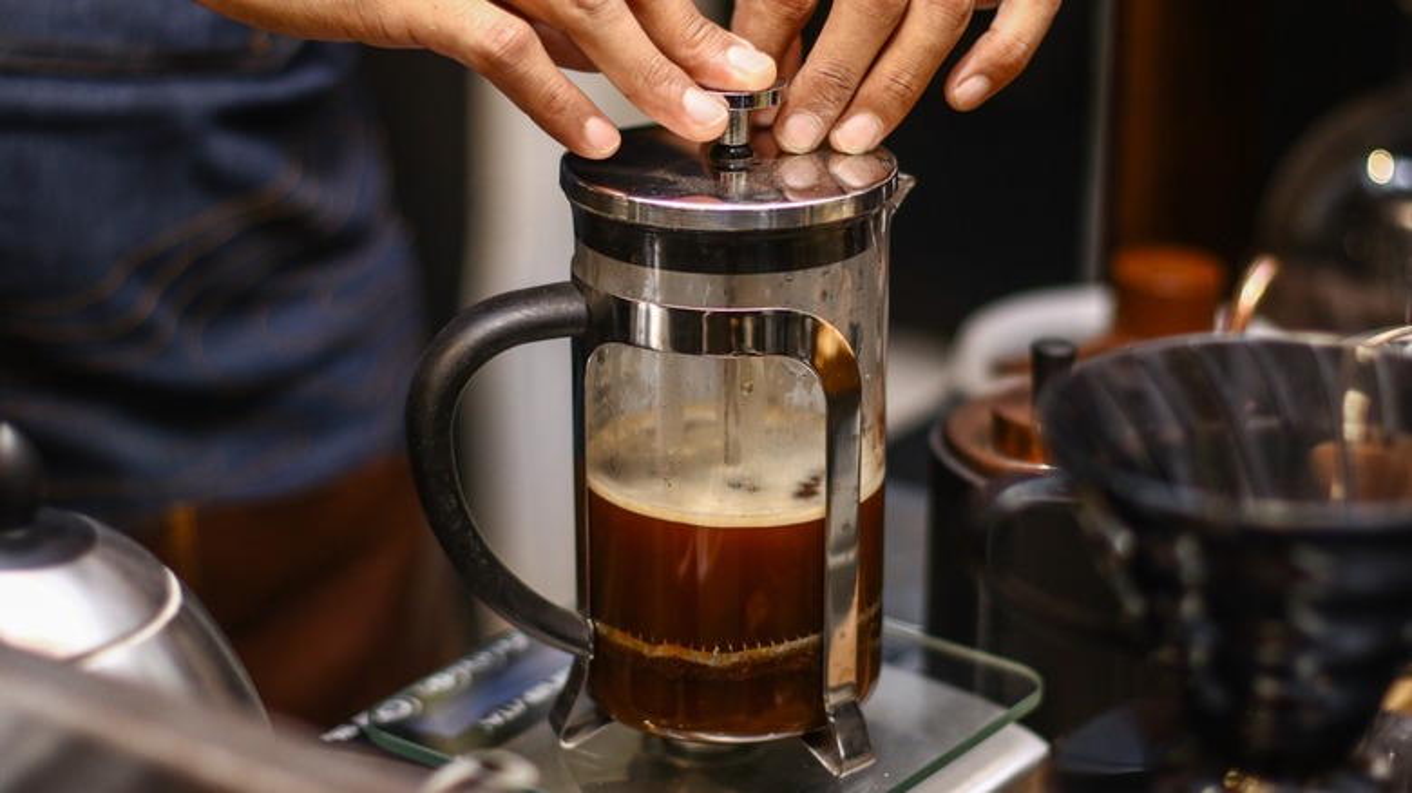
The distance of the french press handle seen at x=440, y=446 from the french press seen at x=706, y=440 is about 8.0 cm.
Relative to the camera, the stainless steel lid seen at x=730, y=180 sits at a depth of 80.3 cm.
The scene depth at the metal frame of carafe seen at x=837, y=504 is 80.9 cm.
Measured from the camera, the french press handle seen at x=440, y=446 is 81.8 cm away.
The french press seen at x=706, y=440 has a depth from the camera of 81.4 cm.
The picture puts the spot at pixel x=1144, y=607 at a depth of 70.5 cm.
